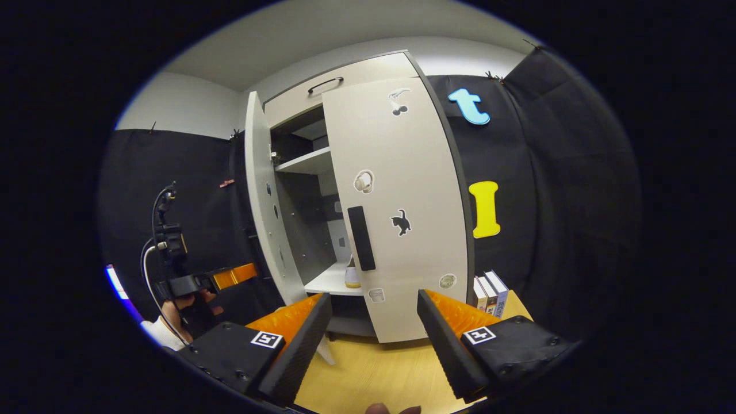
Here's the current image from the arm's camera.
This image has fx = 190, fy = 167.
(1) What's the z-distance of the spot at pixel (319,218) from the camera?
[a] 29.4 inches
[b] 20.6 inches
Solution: a
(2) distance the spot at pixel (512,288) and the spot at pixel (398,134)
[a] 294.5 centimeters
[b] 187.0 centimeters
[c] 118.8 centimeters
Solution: c
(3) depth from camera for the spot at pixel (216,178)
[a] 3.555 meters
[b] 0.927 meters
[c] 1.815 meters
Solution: b
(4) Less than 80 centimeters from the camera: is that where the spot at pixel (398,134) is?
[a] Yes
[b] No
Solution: a
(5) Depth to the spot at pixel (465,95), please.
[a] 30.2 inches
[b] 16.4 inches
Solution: a
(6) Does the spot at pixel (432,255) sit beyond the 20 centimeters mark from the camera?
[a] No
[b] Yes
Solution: b
